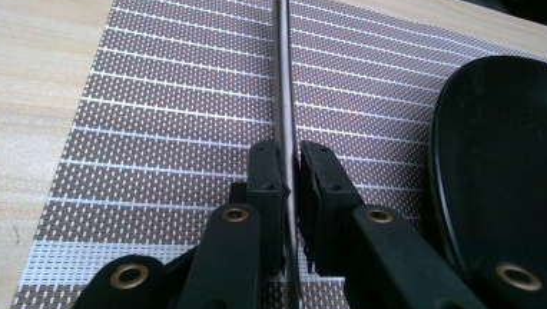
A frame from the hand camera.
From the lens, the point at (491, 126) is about 157 millimeters away.
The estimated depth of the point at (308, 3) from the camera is 186 millimeters.
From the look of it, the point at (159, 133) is 111 millimeters from the camera.
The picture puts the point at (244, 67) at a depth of 141 millimeters.
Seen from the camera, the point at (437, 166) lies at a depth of 107 millimeters.
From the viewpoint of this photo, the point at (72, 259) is 83 millimeters away.
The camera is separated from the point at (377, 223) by 69 millimeters.
